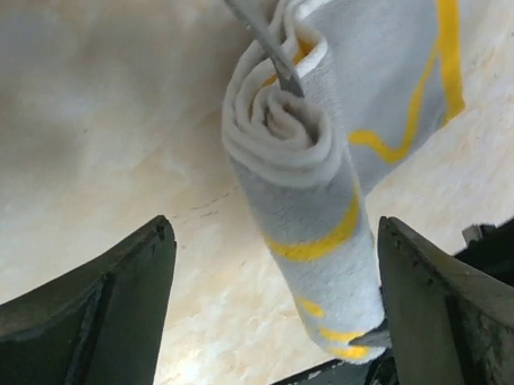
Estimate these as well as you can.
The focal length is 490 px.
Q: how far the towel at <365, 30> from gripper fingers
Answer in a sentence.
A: Measured at the fingertips, my distance to the towel at <365, 30> is 4.5 in.
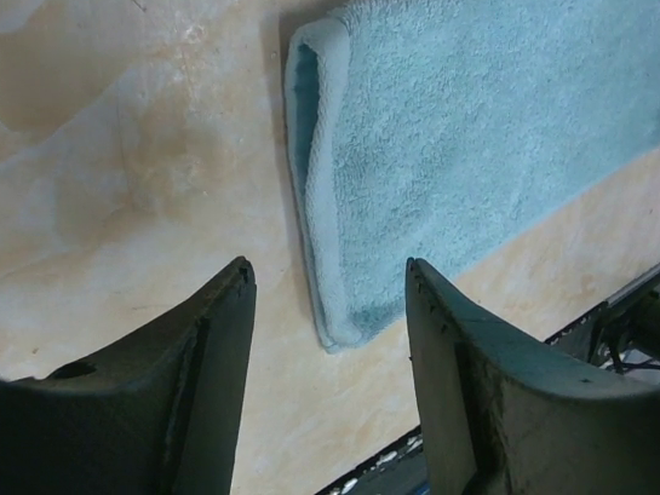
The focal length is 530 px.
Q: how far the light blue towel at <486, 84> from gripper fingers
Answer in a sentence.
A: Measured at the fingertips, my distance to the light blue towel at <486, 84> is 5.1 in.
